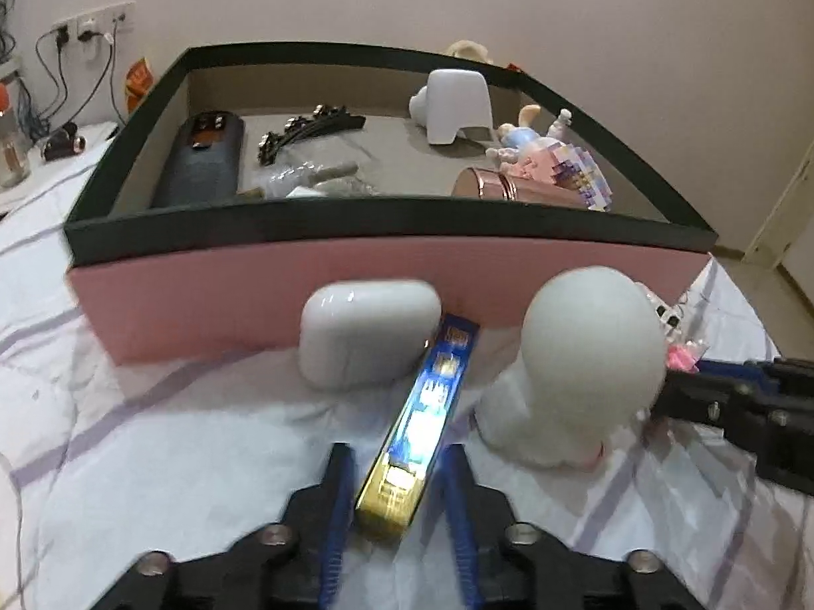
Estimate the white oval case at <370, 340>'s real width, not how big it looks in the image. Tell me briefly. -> Probably around 4.0 centimeters.
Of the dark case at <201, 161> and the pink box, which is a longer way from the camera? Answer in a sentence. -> I think the dark case.
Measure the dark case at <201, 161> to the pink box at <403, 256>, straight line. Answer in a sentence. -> I'd say 13.5 centimeters.
